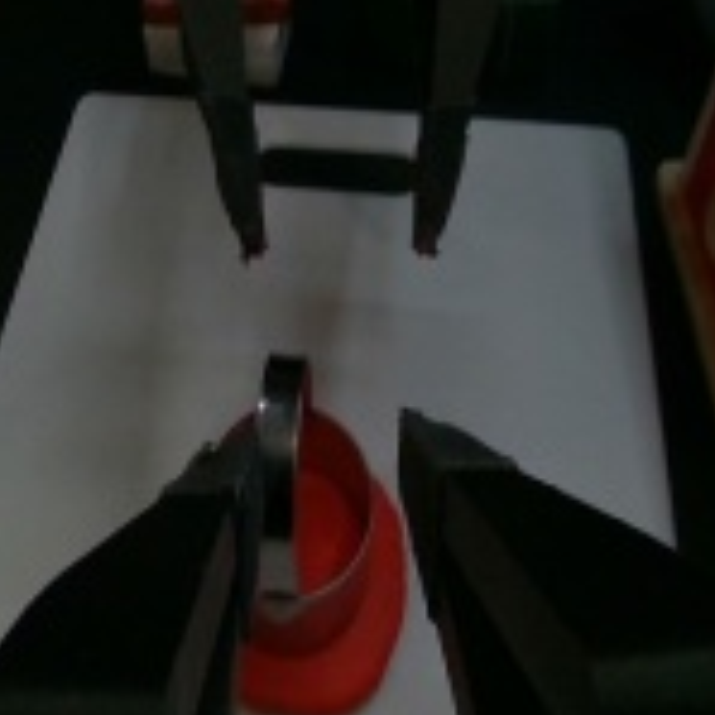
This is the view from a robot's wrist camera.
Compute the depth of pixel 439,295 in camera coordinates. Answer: Its depth is about 0.332 m.
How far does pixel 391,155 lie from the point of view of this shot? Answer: 0.373 m.
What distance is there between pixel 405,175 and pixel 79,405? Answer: 0.173 m
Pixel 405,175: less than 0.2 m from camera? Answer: no
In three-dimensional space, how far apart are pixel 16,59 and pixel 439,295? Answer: ~0.262 m
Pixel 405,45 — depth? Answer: The depth is 0.406 m.
